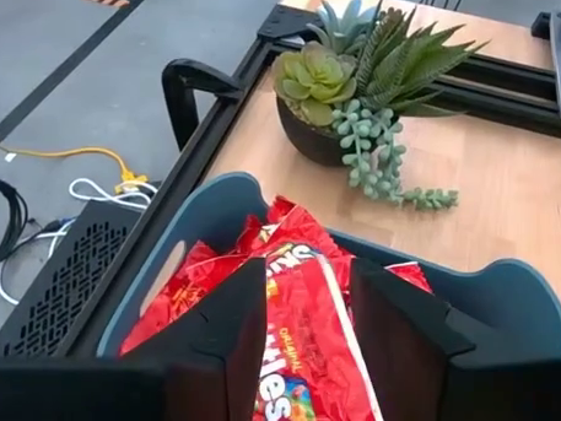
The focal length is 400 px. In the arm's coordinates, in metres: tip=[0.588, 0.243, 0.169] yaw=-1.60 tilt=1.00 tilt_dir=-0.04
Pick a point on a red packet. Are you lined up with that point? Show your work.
Red packet: at (296, 335)
Spot straight below the gripper: (304, 347)
Offset right in the picture ≈ -0.003 m
Offset up in the picture ≈ 0.005 m
Picture right, in the arm's axes = (cos(yaw), sin(yaw)) = (cos(-1.60), sin(-1.60)) = (-0.029, -1.000)
Picture up, in the arm's axes = (-sin(yaw), cos(yaw)) = (1.000, -0.029)
Move = offset right × picture right + offset up × picture up = -0.003 × (-0.029, -1.000) + 0.005 × (1.000, -0.029) = (0.005, 0.003) m
New position = tip + move = (0.588, 0.243) + (0.005, 0.003) = (0.593, 0.246) m
Distance to move = √(0.005² + 0.003²) = 0.006 m
Lined up (within 0.02 m)? 0.006 < 0.02, so yes
